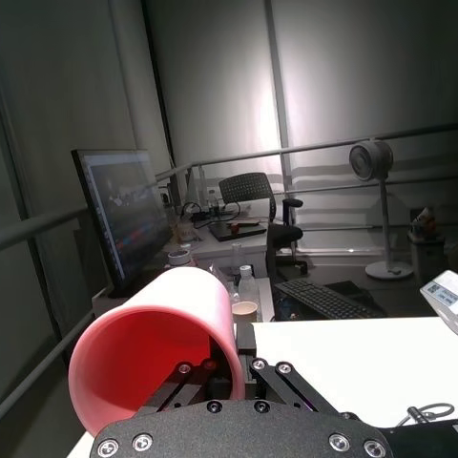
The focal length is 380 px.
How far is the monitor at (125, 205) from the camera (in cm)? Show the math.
Physical size ≈ 36.3 cm
Edge pixels: (108, 150), (145, 266)
Size in pixels = √((145 - 108)² + (266 - 150)²) = 122 px
Distance = focal length × physical size / size in pixels = 380 × 36.3 / 122 = 113.1 cm
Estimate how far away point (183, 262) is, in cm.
108.5
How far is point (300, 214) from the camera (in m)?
3.02
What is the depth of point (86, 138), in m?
1.71
